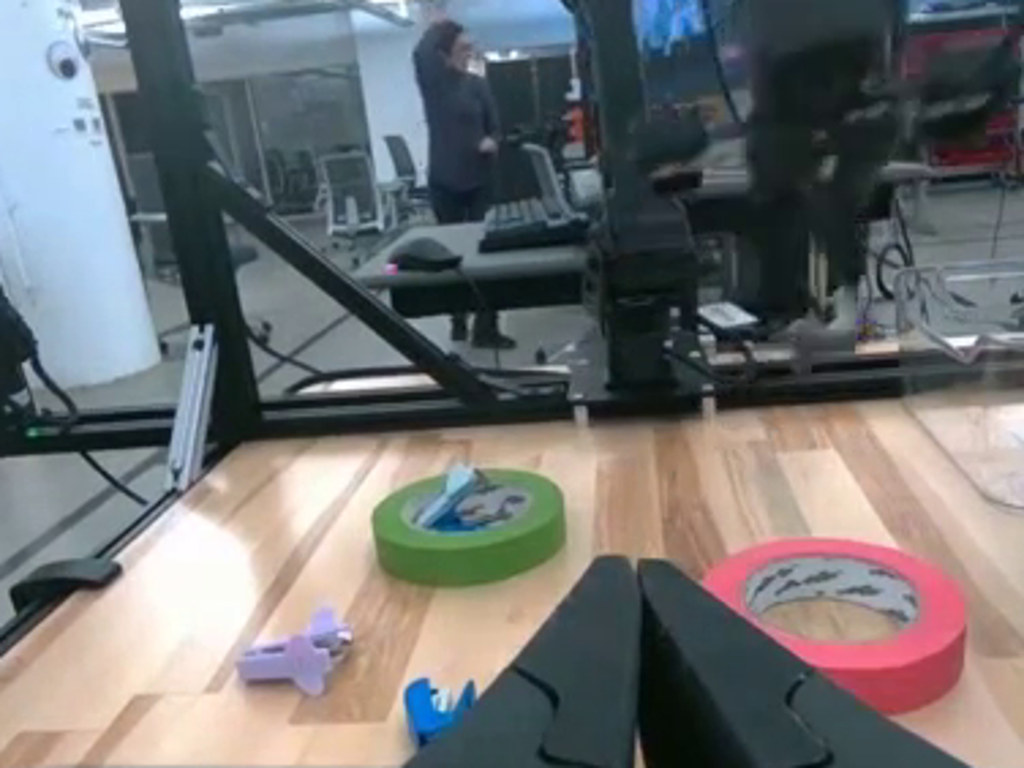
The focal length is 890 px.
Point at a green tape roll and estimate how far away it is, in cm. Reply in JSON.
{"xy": [437, 559], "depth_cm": 50.6}
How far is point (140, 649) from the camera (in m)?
0.469
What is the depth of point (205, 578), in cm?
54.1
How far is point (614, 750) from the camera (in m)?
0.062
